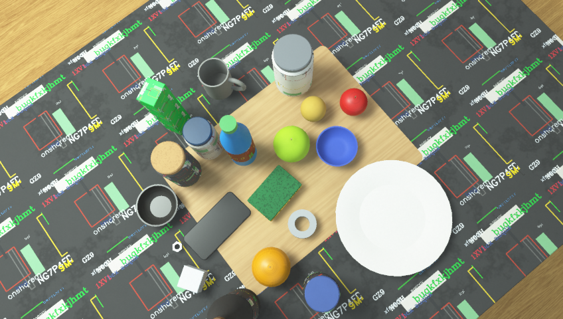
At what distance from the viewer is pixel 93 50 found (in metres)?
1.092

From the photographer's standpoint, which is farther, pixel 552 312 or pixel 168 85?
pixel 552 312

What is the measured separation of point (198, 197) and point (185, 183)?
5.6 centimetres

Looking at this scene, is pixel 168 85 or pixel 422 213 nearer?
pixel 422 213

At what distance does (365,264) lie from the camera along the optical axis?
37.33 inches

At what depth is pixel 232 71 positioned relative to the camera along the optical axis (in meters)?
1.068

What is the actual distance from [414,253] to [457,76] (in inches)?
16.28

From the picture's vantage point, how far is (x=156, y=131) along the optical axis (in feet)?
3.426

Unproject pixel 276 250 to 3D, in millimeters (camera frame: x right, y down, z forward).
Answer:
(-10, 183, 923)

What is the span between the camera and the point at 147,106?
2.836 ft

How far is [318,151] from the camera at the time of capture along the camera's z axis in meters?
0.993

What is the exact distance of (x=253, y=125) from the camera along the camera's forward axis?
1.038 metres

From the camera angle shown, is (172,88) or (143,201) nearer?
(143,201)

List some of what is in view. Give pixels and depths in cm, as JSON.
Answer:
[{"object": "phone", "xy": [217, 226], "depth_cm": 98.5}, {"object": "sponge", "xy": [274, 193], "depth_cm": 97.9}, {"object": "jar", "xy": [176, 163], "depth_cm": 86.9}, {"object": "block", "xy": [192, 278], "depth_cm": 93.0}]

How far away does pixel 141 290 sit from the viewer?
3.189 feet

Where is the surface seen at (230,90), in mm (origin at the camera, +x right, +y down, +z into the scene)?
(-116, -156, 1042)

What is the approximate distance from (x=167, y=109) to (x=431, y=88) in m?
0.586

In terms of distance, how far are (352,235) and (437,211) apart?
0.187 m
